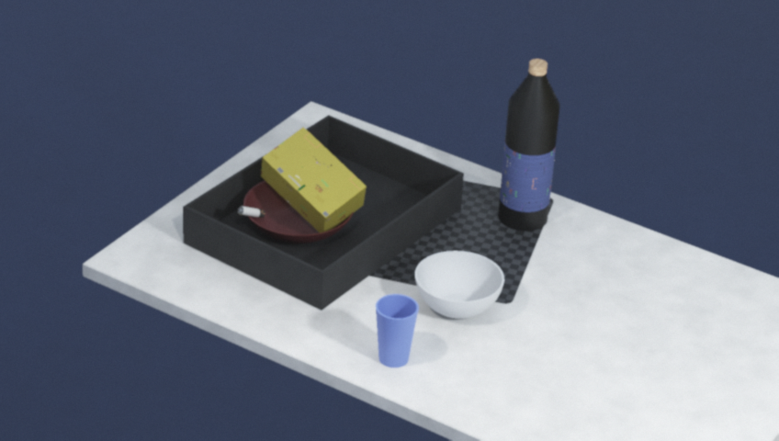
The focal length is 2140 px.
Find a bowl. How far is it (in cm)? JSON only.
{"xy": [458, 283], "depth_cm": 357.7}
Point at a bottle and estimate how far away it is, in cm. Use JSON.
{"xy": [529, 152], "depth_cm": 365.1}
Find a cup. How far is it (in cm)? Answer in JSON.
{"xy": [395, 328], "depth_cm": 334.6}
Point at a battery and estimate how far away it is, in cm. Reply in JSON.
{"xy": [252, 211], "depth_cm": 364.2}
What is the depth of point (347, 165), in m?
3.884
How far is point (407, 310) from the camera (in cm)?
339.4
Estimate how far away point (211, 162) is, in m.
5.626
